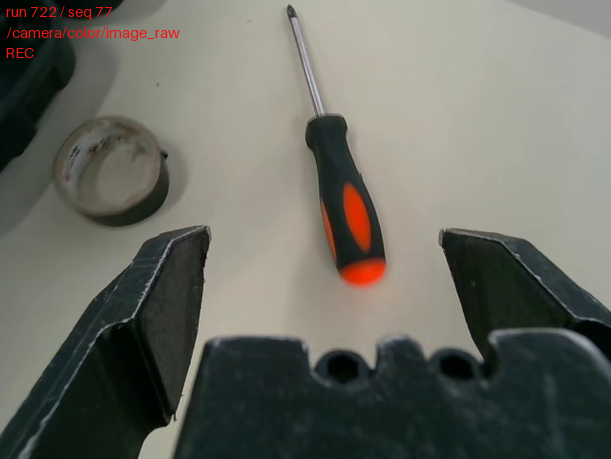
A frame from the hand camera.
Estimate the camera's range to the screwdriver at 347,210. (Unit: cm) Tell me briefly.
That's 18.1 centimeters.

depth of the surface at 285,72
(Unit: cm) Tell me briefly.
I'd say 22.8 centimeters.

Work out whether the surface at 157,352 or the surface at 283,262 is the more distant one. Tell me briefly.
I think the surface at 283,262.

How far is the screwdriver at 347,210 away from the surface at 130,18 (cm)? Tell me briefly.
About 17.8 centimeters.

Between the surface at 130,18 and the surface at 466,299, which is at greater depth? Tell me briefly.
It's the surface at 130,18.

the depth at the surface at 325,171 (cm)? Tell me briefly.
Somewhere near 19.1 centimeters.

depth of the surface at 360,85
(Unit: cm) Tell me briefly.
The camera is 23.1 centimeters from the surface at 360,85.

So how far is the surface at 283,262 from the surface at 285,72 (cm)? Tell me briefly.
Close to 11.7 centimeters.

